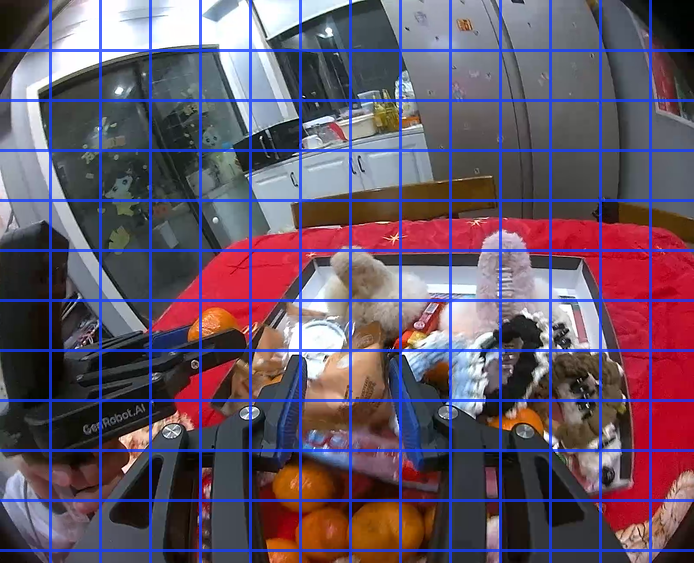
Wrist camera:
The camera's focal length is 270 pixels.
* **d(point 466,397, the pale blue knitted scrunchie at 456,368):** 18 millimeters
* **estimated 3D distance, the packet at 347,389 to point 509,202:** 1139 millimeters
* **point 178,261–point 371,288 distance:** 1708 millimeters
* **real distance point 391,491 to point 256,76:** 2440 millimeters
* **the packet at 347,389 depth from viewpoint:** 141 millimeters
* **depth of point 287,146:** 1602 millimeters
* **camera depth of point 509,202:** 932 millimeters
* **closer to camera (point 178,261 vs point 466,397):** Point 466,397
